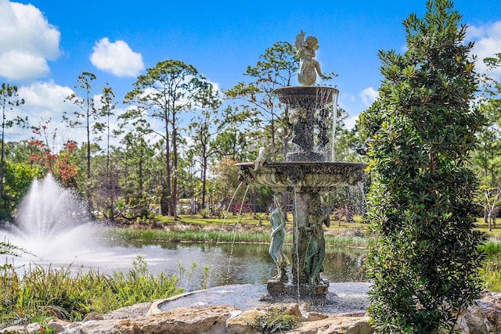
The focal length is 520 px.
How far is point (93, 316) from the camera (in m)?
7.367
